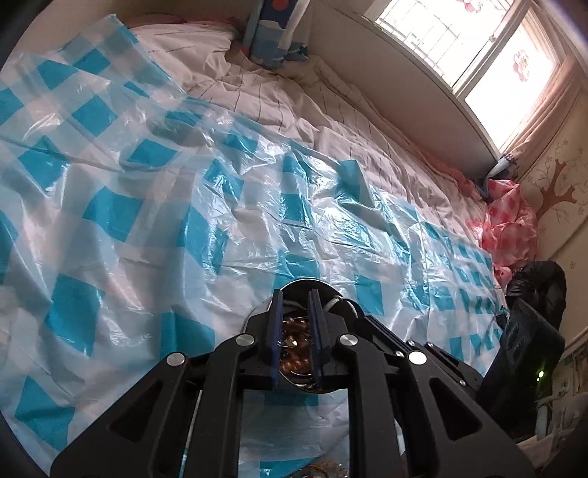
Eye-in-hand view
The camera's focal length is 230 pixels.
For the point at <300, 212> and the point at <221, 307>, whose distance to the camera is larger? point at <300, 212>
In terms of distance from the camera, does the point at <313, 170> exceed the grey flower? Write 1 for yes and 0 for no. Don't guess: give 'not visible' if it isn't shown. not visible
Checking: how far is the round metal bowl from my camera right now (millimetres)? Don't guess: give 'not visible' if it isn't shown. 191
